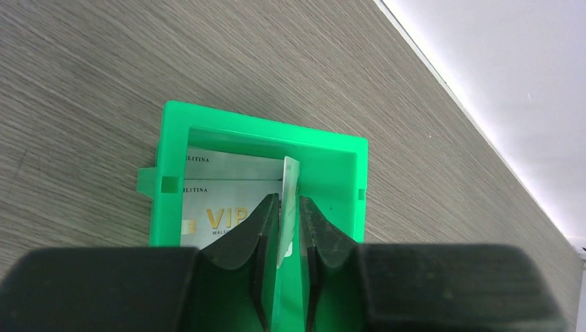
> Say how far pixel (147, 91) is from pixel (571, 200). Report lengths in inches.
Approximately 27.2 in.
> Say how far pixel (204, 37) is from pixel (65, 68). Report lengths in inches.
Approximately 3.4 in.
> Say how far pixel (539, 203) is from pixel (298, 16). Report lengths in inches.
Approximately 22.9 in.
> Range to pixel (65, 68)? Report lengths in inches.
About 6.6 in.
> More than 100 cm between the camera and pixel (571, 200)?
nope
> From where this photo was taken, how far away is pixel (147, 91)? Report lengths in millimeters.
It's 189 mm away.
